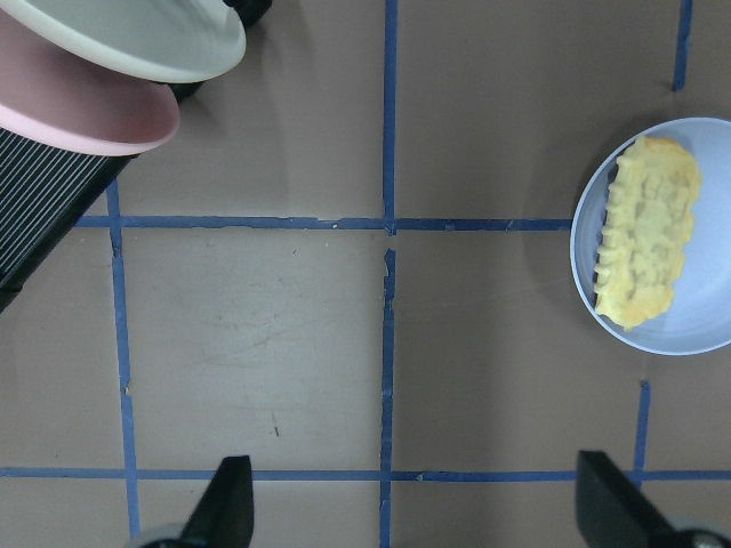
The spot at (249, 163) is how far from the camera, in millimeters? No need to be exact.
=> 456 millimeters
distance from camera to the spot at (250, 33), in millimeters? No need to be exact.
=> 438 millimeters
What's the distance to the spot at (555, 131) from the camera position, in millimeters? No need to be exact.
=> 453 millimeters
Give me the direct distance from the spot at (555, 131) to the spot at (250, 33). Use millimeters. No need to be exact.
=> 269 millimeters
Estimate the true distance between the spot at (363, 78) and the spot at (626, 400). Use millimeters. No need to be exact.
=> 377 millimeters
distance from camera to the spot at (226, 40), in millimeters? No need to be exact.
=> 397 millimeters
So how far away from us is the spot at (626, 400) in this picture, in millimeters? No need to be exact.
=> 494 millimeters
